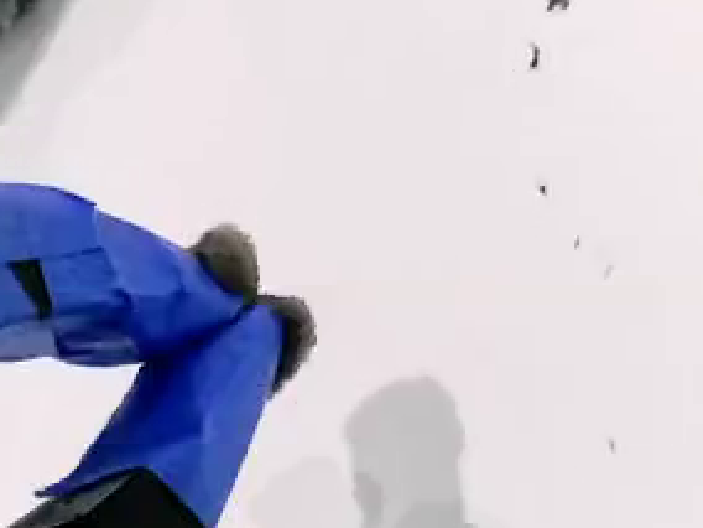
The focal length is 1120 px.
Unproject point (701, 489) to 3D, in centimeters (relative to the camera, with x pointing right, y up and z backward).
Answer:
(3.5, -2.3, -11.5)

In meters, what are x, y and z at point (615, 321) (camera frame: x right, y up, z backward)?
(0.029, -0.006, -0.126)

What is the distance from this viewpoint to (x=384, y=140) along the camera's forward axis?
0.514 feet

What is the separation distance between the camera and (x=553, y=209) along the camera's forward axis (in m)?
0.134

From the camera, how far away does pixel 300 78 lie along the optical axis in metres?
0.173

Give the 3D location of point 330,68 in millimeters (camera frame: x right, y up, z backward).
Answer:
(-3, 30, -168)

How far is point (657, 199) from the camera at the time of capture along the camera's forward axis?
0.407ft

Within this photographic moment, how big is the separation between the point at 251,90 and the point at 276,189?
0.067 feet

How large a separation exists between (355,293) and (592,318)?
39mm

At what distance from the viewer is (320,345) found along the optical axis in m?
0.159

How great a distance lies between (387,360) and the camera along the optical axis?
0.149 m

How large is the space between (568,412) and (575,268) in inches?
0.65

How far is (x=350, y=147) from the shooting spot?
0.529 feet

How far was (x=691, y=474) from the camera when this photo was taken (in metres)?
0.116

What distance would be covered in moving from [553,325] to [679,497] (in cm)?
2.4

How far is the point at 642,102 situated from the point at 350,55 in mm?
52

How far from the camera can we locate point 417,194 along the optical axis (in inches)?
5.92

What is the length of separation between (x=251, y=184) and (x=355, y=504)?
5.5 cm
